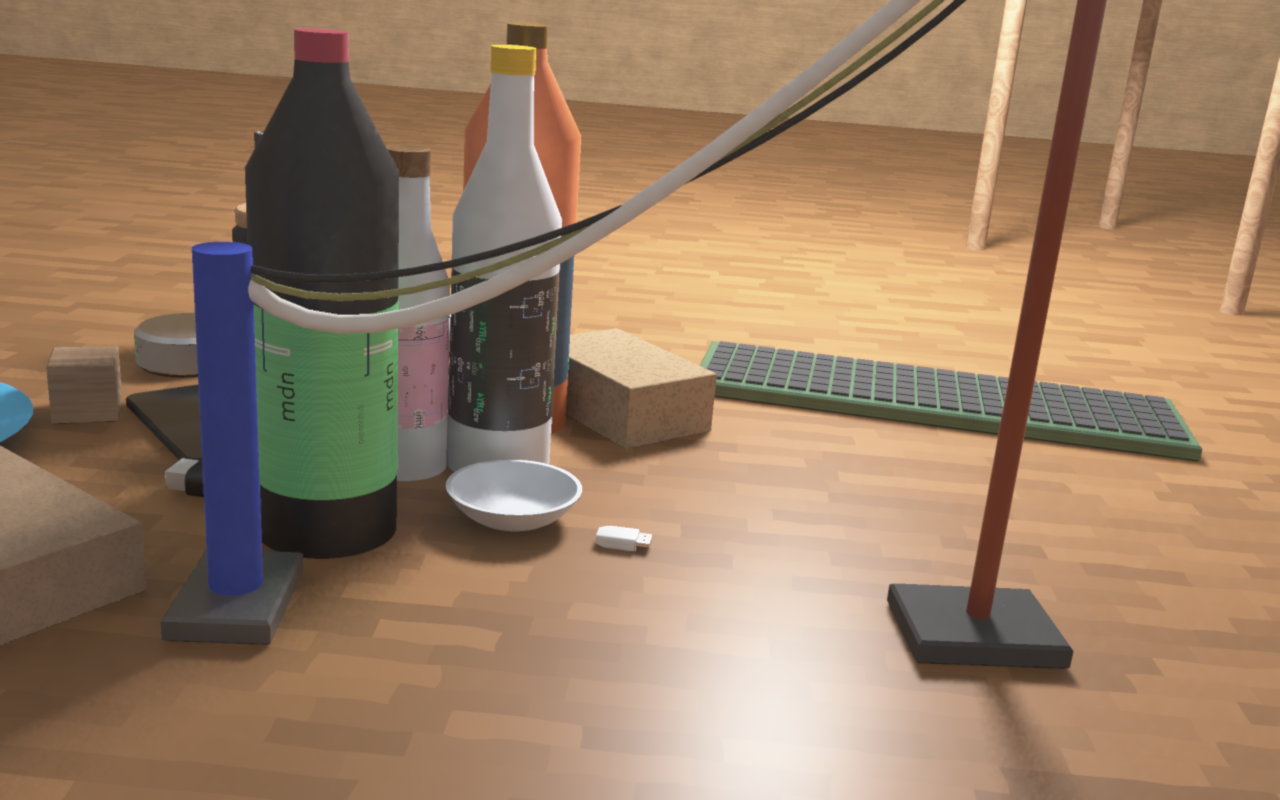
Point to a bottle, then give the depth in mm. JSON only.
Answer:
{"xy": [317, 376], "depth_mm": 724}

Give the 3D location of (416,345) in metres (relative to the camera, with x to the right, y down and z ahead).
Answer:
(-0.154, -0.038, 0.852)

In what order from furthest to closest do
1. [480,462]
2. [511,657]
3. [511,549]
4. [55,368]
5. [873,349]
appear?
[873,349]
[55,368]
[480,462]
[511,549]
[511,657]

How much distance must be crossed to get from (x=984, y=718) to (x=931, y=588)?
115 mm

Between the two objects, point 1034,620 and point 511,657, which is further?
point 1034,620

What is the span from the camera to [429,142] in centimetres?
239.5

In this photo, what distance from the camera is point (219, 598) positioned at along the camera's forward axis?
681 mm

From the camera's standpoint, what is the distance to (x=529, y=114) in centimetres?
83.5

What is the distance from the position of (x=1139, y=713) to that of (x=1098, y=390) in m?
0.537

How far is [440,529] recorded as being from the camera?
81.5 cm

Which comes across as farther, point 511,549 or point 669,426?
point 669,426

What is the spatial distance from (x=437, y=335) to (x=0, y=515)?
0.295m

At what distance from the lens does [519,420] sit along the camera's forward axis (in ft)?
2.889

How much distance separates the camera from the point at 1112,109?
3.186 meters

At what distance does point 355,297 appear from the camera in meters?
0.644

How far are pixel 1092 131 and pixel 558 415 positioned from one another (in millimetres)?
2635

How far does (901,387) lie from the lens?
3.659 ft

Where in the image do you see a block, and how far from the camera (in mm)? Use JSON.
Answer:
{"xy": [84, 384], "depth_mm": 931}

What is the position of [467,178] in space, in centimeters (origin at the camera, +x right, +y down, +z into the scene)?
(-12.9, -16.6, 92.8)
